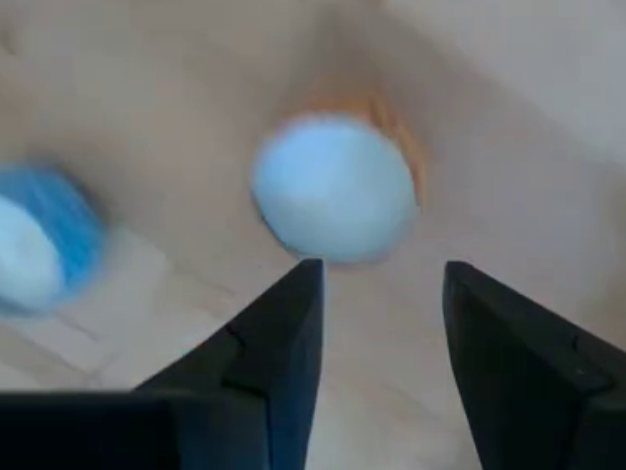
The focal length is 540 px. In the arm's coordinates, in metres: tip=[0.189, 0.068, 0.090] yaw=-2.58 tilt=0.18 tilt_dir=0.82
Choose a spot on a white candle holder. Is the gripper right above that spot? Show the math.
White candle holder: at (333, 189)
Going straight down, the gripper lands at: (409, 162)
Gap right in the picture ≈ -0.025 m
Gap up in the picture ≈ -0.010 m
Picture right, in the arm's axes = (cos(yaw), sin(yaw)) = (cos(-2.58), sin(-2.58)) = (-0.846, -0.533)
Picture up, in the arm's axes = (-sin(yaw), cos(yaw)) = (0.533, -0.846)
Move = gap right × picture right + gap up × picture up = -0.025 × (-0.846, -0.533) + (-0.010) × (0.533, -0.846) = (0.016, 0.022) m
New position = tip + move = (0.189, 0.068) + (0.016, 0.022) = (0.205, 0.090) m
Distance to move = √(0.016² + 0.022²) = 0.027 m
Lined up (within 0.02 m)? 0.027 ≥ 0.02, so no
